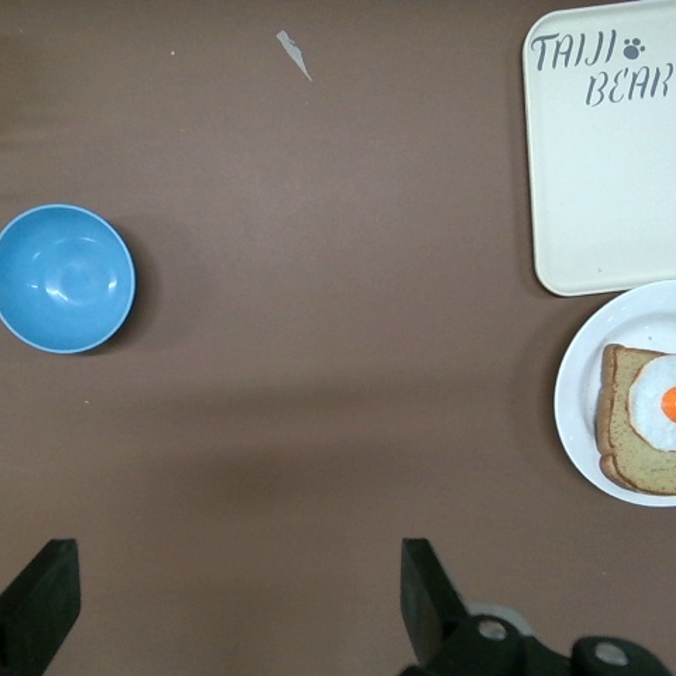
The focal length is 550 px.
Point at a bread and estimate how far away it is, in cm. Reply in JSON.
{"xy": [642, 468], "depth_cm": 51.9}
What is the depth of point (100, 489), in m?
0.565
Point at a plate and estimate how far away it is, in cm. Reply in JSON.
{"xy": [673, 317], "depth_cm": 52.2}
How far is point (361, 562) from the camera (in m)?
0.570
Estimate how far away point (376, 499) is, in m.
0.563
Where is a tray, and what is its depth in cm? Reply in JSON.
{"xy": [624, 83], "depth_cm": 51.2}
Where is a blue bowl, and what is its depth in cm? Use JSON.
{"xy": [61, 268], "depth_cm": 52.8}
